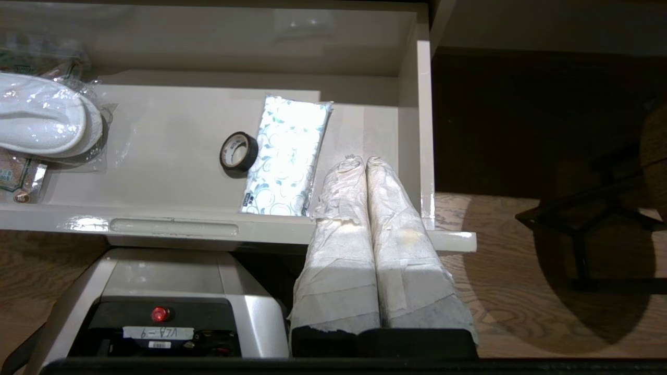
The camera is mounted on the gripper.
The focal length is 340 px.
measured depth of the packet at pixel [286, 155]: 50.1 centimetres
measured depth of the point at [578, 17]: 46.0 centimetres
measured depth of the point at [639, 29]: 48.2 centimetres
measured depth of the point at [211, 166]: 53.4 centimetres
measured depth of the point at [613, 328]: 83.8 centimetres
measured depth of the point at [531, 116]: 96.8 centimetres
